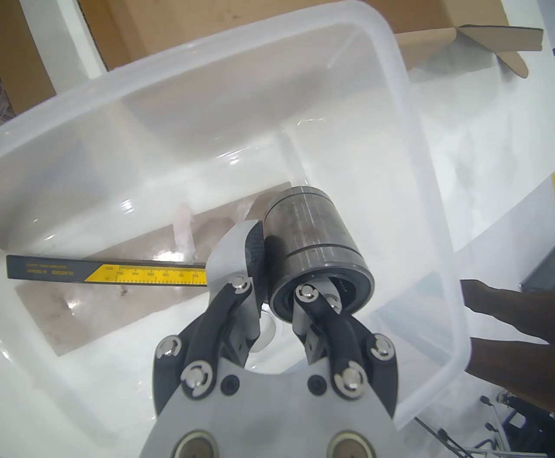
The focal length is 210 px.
> What's the distance from my viewpoint to the dark metal cylinder at pixel x=312, y=243?
10.1 cm
> Compute the depth of the spot at pixel x=217, y=273 in camera coordinates.
10.6 cm
> Which one is closer to the lens, the spot at pixel x=365, y=221 or the spot at pixel x=308, y=63, in this image?
The spot at pixel x=308, y=63
> Which is nearer to us in this shot, the spot at pixel x=285, y=242 or the spot at pixel x=198, y=131?
The spot at pixel x=285, y=242
> Could you estimate how far the spot at pixel x=295, y=245 is from the camera?
10.4 cm
> depth from camera for the spot at pixel x=81, y=319
14.4 cm
